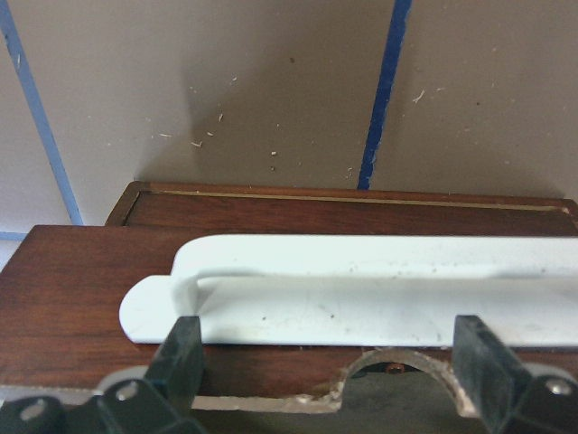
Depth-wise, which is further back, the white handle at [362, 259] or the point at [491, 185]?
The point at [491, 185]

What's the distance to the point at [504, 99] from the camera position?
Approximately 283 millimetres

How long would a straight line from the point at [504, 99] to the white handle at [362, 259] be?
Approximately 202 millimetres

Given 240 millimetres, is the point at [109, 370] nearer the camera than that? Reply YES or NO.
YES

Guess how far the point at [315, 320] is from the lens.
Approximately 167 millimetres

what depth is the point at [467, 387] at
Approximately 131 millimetres

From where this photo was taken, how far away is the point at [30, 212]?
Approximately 364 millimetres

